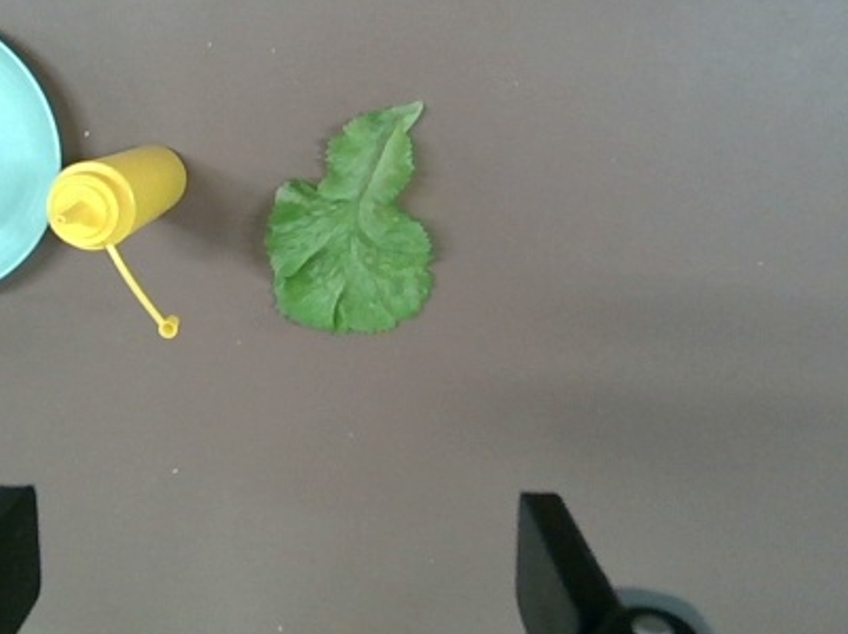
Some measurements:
Which way could the yellow squeeze bottle at column 102, row 199 slide in the image and risk hitting the green lettuce leaf at column 349, row 256, right or left?
right
If a wipe transition reveals the image starting from the right edge, is the gripper revealed after or before the yellow squeeze bottle at column 102, row 199?
before
